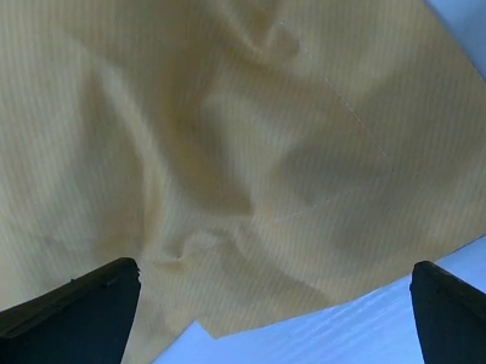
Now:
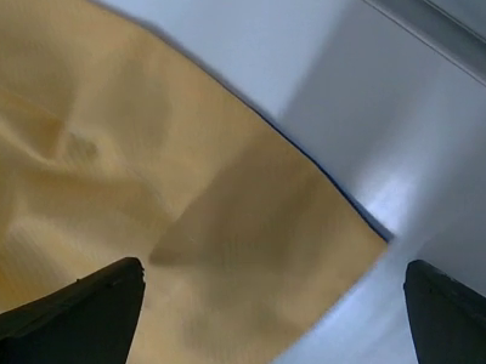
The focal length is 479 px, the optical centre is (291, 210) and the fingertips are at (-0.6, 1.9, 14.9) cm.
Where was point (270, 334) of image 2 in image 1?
[413, 251]
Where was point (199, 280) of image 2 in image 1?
[374, 188]
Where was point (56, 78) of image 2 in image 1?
out of view
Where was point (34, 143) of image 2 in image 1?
[247, 28]
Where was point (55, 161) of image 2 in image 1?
[262, 50]
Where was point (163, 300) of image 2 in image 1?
[327, 200]
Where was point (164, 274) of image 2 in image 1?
[340, 175]
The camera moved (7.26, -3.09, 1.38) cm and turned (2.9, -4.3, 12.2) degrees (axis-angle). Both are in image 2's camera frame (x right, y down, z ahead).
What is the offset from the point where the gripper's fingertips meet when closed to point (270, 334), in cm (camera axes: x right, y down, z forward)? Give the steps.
Same point in image 1: (413, 251)
Lens distortion: small
Corrected for the turn = (413, 251) rotated by (-2.9, 4.3, -12.2) degrees = (461, 245)
Shift in x = 461 − 270 = 191 px
Pixels from centre = 461 − 291 = 170 px
Depth = (focal length × move right − pixels from centre × move ahead) / shift = (479 × 7.26 − 170 × 1.38) / 191 = (3477.54 − 234.6) / 191 = 3242.94 / 191 = 17.0 cm
Right of the camera = (x − centre x) × depth / focal length = (270 − 291) × 17.0 / 479 = -0.7 cm
Down from the camera = (y − centre y) × depth / focal length = (334 − 210) × 17.0 / 479 = 4.4 cm
From the fingertips = (right, down, depth) − fingertips = (-0.7, 4.4, 17.0) − (-0.6, 1.9, 14.9) = (-0.1, 2.5, 2.1) cm
Between the fingers? no
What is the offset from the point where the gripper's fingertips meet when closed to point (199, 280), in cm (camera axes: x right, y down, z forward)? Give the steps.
Same point in image 1: (374, 188)
Lens distortion: small
Corrected for the turn = (374, 188) rotated by (-2.9, 4.3, -12.2) degrees = (407, 191)
Shift in x = 407 − 199 = 208 px
Pixels from centre = 407 − 291 = 116 px
Depth = (focal length × move right − pixels from centre × move ahead) / shift = (479 × 7.26 − 116 × 1.38) / 208 = (3477.54 − 160.08) / 208 = 3317.46 / 208 = 15.9 cm
Right of the camera = (x − centre x) × depth / focal length = (199 − 291) × 15.9 / 479 = -3.1 cm
Down from the camera = (y − centre y) × depth / focal length = (280 − 210) × 15.9 / 479 = 2.3 cm
From the fingertips = (right, down, depth) − fingertips = (-3.1, 2.3, 15.9) − (-0.6, 1.9, 14.9) = (-2.5, 0.4, 1.0) cm
Between the fingers? maybe
